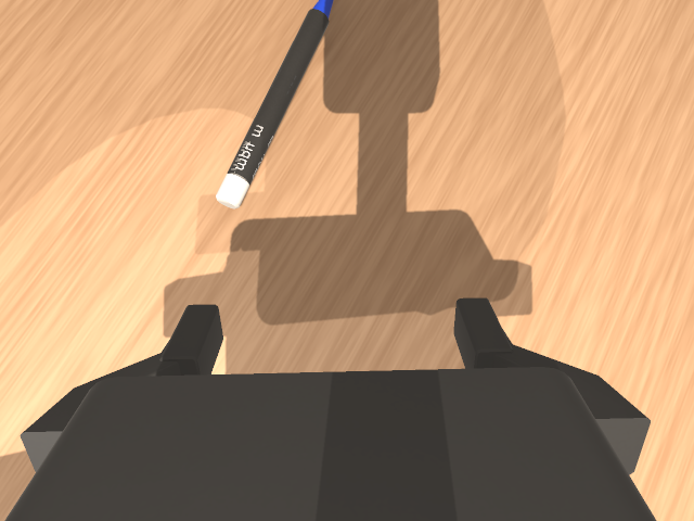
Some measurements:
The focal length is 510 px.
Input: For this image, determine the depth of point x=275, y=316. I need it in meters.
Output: 0.192 m.
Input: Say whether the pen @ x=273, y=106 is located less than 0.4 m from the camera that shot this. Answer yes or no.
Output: yes
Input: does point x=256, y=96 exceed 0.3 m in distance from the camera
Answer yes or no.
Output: no
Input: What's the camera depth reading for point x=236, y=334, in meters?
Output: Around 0.189 m.
